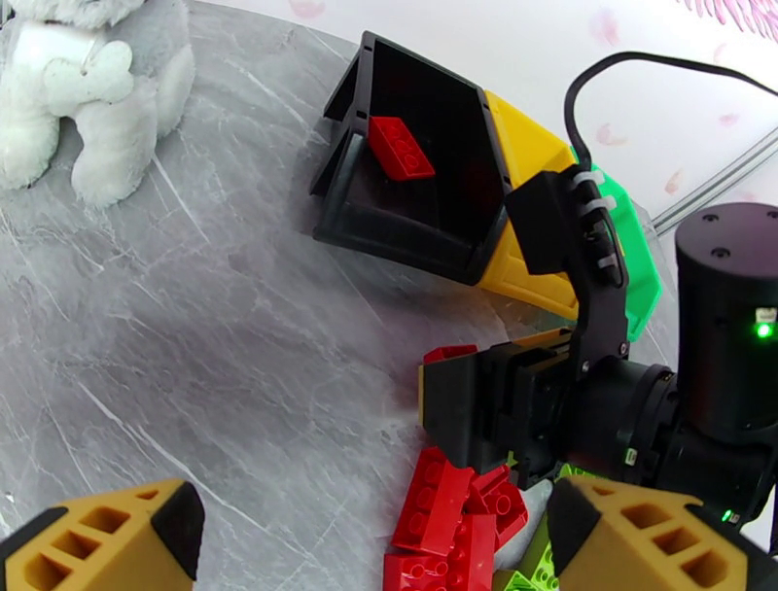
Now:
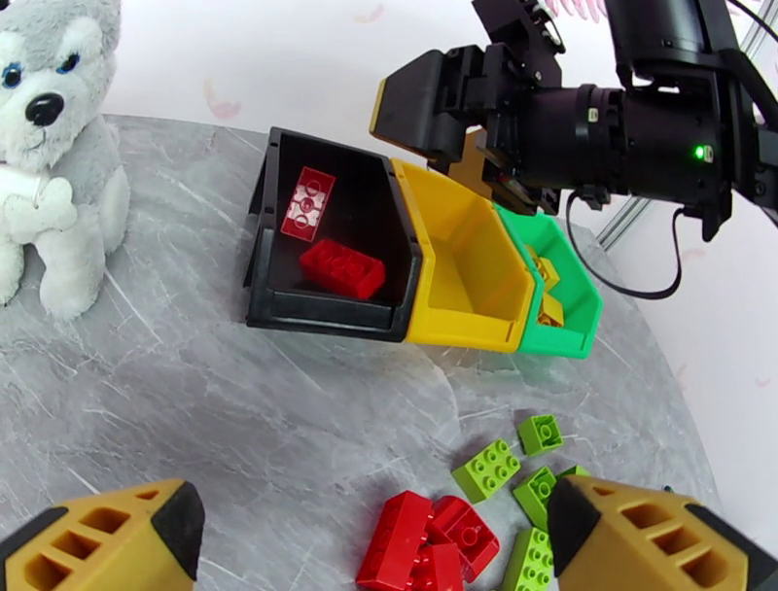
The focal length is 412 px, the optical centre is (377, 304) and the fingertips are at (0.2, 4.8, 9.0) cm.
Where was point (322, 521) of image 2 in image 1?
[361, 471]
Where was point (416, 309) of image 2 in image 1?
[496, 254]
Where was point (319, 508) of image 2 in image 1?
[361, 457]
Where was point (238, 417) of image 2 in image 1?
[287, 341]
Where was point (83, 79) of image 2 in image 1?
out of view
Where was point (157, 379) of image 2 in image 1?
[198, 285]
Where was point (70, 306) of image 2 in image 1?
[106, 192]
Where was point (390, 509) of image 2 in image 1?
[428, 462]
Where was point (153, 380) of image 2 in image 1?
[193, 286]
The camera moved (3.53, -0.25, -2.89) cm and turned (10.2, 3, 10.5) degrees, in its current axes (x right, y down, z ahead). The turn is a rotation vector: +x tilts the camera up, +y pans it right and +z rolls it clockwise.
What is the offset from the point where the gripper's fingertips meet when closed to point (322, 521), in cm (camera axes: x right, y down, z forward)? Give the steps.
In image 1: (361, 471)
Lens distortion: too large to triangulate
Depth by eye ~ 22.6 cm
Right of the camera ~ -3.4 cm
Down from the camera ~ 13.4 cm
Offset = (right, down, depth) - fingertips = (-3.4, 13.4, 22.6) - (0.2, 4.8, 9.0) = (-3.6, 8.6, 13.6) cm
If I closed now, would that point be between the fingertips? no
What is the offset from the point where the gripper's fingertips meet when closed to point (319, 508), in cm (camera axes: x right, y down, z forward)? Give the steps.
In image 1: (361, 457)
Lens distortion: too large to triangulate
Depth by eye ~ 23.1 cm
Right of the camera ~ -3.6 cm
Down from the camera ~ 12.8 cm
Offset = (right, down, depth) - fingertips = (-3.6, 12.8, 23.1) - (0.2, 4.8, 9.0) = (-3.8, 8.0, 14.1) cm
If I closed now, would that point be between the fingertips? no
